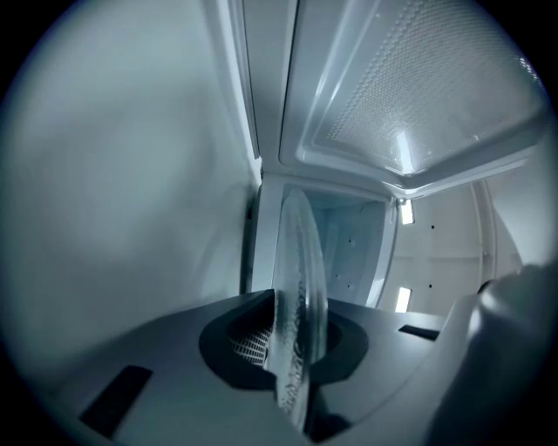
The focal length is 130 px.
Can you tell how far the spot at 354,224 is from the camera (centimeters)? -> It's roughly 28.4 centimetres from the lens.
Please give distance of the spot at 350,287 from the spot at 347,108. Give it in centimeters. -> roughly 33.3 centimetres
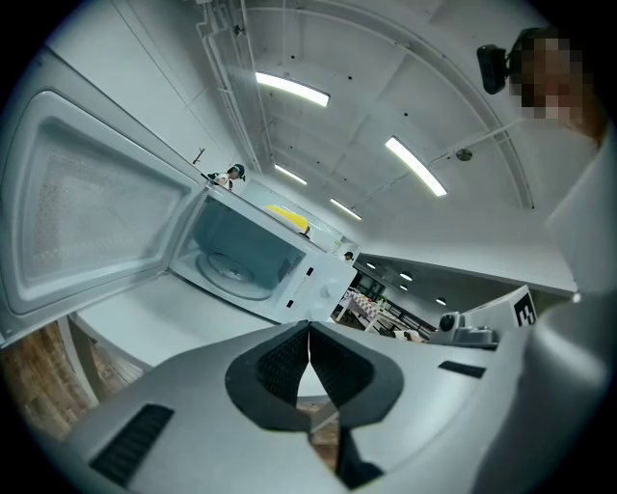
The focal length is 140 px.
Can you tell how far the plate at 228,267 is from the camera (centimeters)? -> It's roughly 43.5 centimetres from the lens.
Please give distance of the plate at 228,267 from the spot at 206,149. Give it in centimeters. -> roughly 385.6 centimetres
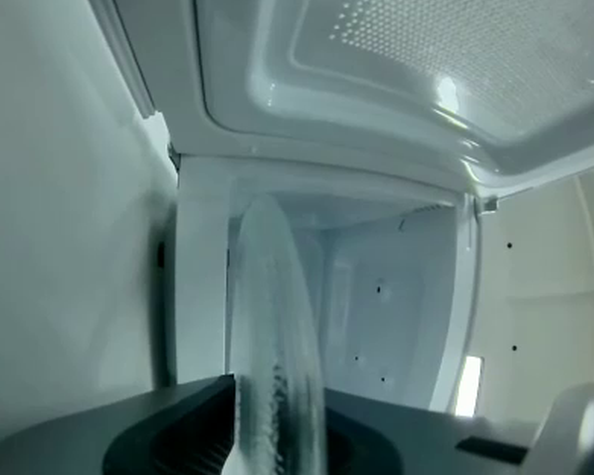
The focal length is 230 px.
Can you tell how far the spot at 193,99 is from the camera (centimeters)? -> It's roughly 7.1 centimetres from the lens.
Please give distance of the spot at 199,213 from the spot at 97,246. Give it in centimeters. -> roughly 5.7 centimetres
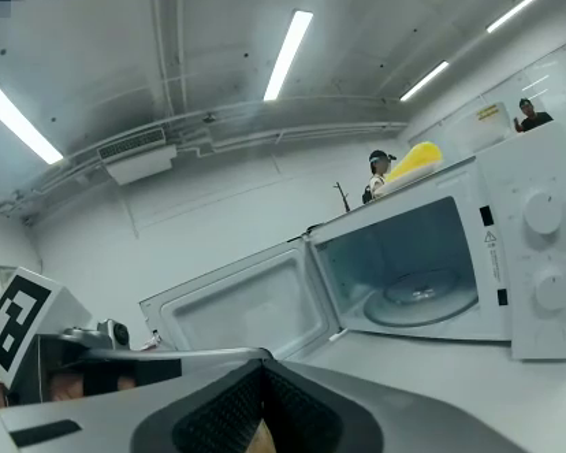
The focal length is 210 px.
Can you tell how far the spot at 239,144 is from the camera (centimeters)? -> It's roughly 335.9 centimetres from the lens.
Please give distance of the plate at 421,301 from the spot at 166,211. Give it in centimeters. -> roughly 335.8 centimetres
